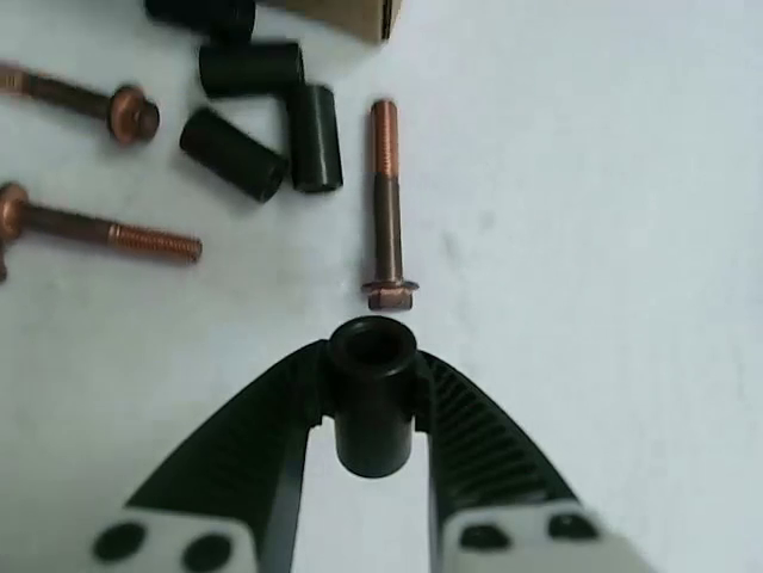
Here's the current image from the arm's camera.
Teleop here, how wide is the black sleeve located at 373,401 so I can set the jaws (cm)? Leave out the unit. 2.0
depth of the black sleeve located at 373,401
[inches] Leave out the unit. 4.6
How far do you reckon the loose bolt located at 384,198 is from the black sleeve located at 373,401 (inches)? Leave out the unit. 3.7
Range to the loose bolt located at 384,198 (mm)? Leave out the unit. 191
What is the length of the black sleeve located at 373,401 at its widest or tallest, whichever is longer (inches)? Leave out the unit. 1.5
